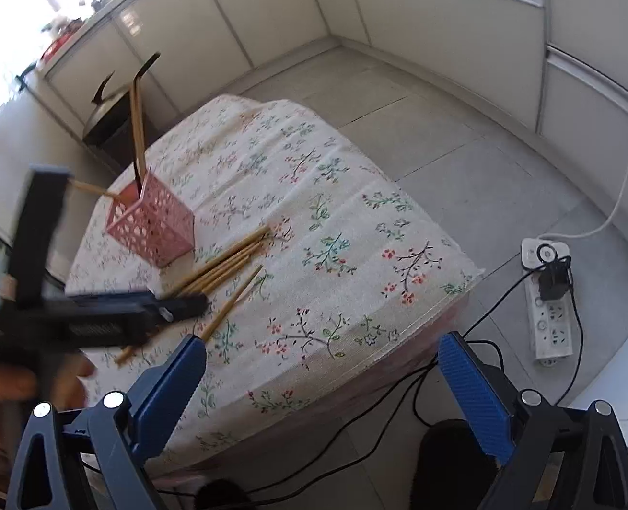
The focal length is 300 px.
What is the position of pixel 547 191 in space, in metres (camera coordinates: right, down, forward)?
(0.501, -0.137, 0.478)

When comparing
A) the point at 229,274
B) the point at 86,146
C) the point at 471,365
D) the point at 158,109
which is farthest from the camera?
the point at 158,109

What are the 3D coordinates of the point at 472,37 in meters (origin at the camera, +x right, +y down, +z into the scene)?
(0.344, -0.482, 0.446)

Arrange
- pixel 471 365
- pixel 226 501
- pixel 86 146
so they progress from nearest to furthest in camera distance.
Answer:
pixel 471 365
pixel 226 501
pixel 86 146

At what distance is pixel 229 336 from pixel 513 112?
2.291ft

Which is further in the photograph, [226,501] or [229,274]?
[226,501]

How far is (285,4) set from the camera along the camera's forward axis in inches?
37.38

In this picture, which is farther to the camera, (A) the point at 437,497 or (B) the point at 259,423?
(A) the point at 437,497

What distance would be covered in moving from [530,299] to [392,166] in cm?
43.3

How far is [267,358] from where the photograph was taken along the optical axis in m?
0.243

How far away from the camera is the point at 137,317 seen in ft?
0.439

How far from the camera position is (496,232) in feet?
1.602

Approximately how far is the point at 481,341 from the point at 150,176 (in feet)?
1.749

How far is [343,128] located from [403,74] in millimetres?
363

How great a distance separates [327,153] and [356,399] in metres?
0.373

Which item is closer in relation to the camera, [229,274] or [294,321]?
[294,321]

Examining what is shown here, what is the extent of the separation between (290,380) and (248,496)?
390 mm

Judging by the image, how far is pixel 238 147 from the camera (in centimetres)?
44.6

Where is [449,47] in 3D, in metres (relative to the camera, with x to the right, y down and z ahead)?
(0.334, -0.521, 0.547)

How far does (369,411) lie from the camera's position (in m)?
0.420

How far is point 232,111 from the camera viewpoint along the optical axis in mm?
514

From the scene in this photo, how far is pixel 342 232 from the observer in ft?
0.929

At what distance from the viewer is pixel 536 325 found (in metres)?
0.355
